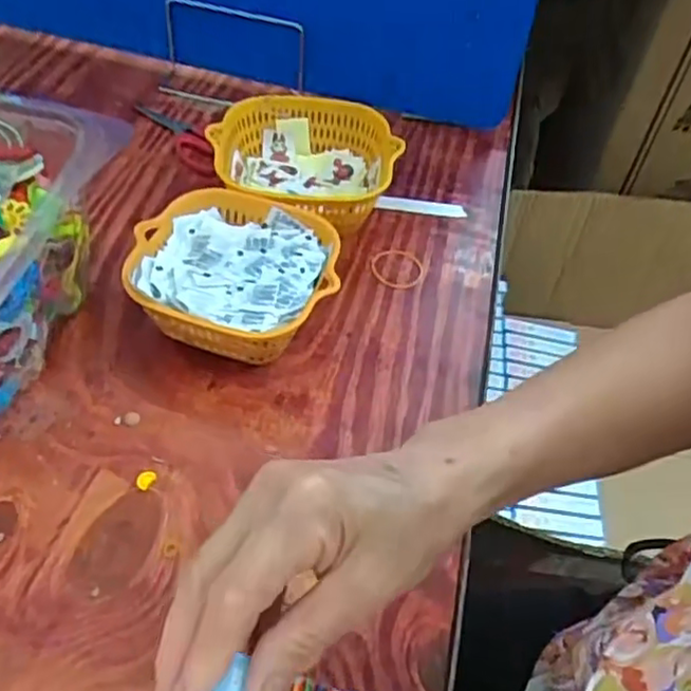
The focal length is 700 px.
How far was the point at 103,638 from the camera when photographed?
0.38 meters

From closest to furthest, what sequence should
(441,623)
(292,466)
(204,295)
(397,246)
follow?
(292,466)
(441,623)
(204,295)
(397,246)

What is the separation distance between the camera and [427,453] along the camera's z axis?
0.968 ft

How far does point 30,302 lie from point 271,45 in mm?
441

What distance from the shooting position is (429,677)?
38.7 cm

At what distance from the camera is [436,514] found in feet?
0.90

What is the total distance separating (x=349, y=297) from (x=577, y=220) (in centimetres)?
43.2

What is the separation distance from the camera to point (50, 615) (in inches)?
15.19

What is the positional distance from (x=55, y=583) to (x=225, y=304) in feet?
0.67

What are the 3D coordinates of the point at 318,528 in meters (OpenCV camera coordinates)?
(-0.010, 0.065, 0.245)

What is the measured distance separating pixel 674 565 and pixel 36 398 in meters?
0.41

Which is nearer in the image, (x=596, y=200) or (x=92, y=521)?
(x=92, y=521)

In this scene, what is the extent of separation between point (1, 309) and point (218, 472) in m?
0.17

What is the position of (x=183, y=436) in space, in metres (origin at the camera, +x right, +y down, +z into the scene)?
(-0.110, 0.062, 0.471)

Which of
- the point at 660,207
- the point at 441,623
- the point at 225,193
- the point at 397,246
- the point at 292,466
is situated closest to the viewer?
the point at 292,466

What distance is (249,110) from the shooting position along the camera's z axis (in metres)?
0.64

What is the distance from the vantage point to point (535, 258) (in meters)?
0.89

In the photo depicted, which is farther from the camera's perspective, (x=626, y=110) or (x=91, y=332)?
(x=626, y=110)

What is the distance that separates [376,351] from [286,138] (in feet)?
0.79

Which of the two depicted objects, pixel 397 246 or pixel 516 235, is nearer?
pixel 397 246

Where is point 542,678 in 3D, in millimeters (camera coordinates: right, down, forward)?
(119, 201, 415)

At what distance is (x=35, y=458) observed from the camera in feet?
1.48

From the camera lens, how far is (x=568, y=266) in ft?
2.97
